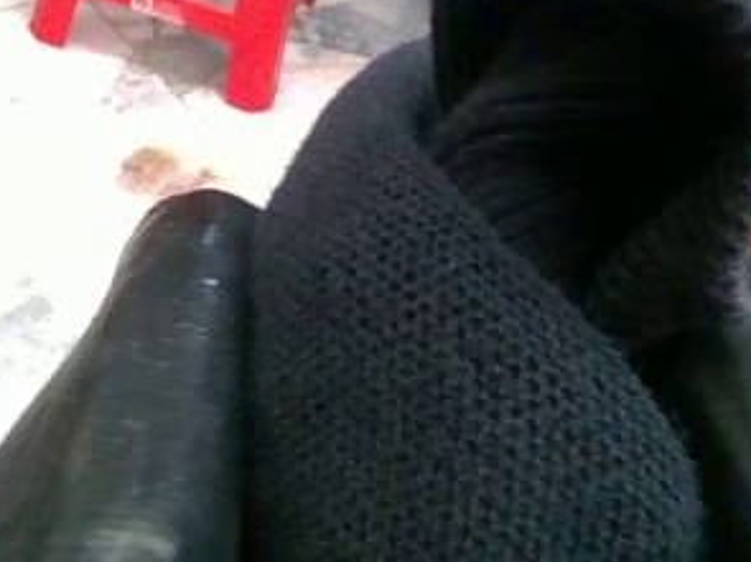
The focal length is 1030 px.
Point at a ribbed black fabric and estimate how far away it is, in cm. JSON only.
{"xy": [474, 512], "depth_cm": 5.5}
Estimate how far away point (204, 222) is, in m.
0.077
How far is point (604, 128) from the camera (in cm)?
6.4
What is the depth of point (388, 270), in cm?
6.3
